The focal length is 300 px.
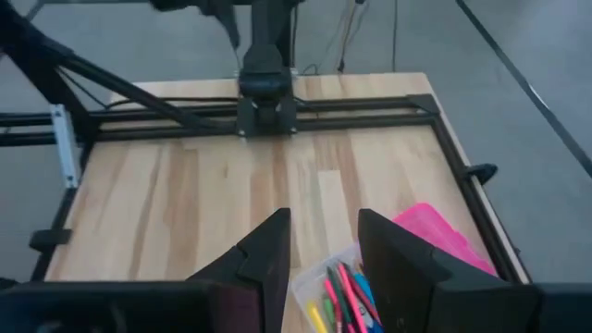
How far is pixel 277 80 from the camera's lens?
1.762ft

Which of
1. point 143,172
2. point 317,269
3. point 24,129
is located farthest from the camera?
point 24,129

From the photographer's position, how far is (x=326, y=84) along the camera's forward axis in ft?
2.406

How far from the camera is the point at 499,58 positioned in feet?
7.728

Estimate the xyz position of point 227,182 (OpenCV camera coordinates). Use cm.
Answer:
(-13.1, 2.7, 57.3)

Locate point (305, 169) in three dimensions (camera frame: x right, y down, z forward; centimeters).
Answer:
(1.9, 0.2, 59.4)

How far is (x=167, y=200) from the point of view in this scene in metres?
0.549

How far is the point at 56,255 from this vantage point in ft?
1.592

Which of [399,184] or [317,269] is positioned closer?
[317,269]

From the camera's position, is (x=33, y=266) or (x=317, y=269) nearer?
(x=317, y=269)

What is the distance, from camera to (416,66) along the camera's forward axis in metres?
2.281

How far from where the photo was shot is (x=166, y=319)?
3.6 centimetres

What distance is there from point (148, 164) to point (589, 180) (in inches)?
89.22

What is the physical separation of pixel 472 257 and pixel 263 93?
0.445m

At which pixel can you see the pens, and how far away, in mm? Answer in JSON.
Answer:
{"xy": [342, 300], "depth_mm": 441}

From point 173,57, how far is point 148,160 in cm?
192.8

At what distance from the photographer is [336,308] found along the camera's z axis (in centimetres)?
43.3

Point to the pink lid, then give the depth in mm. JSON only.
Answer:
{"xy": [442, 238], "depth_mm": 498}

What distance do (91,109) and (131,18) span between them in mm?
2401
